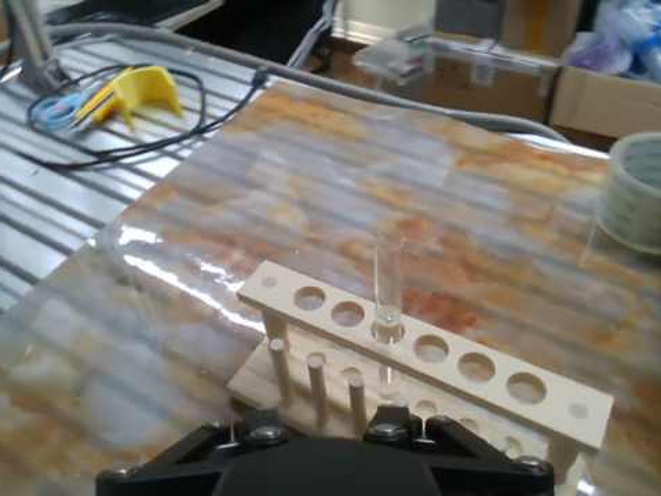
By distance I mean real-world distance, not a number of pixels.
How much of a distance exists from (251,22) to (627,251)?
3.821 ft

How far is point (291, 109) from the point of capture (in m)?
0.73

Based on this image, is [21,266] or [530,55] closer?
[21,266]

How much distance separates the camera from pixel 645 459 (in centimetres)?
40.2

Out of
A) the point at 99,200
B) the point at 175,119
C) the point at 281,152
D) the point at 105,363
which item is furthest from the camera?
the point at 175,119

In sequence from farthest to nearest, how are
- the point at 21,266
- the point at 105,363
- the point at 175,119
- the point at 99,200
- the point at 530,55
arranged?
the point at 530,55
the point at 175,119
the point at 99,200
the point at 21,266
the point at 105,363

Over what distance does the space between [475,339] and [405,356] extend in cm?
12.5

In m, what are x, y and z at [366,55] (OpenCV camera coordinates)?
(0.124, -0.652, 2.106)

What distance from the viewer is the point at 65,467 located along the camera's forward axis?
1.384 ft

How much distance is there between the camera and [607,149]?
158.9 centimetres

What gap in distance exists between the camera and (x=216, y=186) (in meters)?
0.63

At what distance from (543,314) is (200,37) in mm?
1001

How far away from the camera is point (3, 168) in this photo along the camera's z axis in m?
0.67

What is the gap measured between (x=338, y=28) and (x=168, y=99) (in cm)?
194.1

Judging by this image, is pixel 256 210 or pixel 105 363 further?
pixel 256 210

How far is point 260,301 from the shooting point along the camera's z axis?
40.8 centimetres

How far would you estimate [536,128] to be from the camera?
0.67m

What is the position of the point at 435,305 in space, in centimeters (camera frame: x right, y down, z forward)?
(8.6, 4.6, 50.4)

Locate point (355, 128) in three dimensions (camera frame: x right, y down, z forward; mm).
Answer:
(28, -133, 692)

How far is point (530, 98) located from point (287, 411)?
1.50 m

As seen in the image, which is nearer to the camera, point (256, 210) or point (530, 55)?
point (256, 210)

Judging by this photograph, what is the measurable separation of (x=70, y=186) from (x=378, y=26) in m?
1.99

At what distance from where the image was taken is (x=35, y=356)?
490 mm
